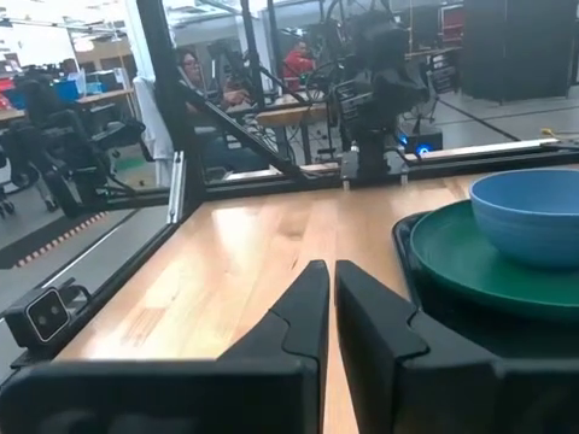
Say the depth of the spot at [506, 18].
roughly 4.01 m

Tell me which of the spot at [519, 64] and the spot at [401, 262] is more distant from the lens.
the spot at [519, 64]

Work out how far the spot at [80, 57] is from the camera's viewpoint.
roughly 4.29 m

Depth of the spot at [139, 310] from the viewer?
roughly 0.45 m

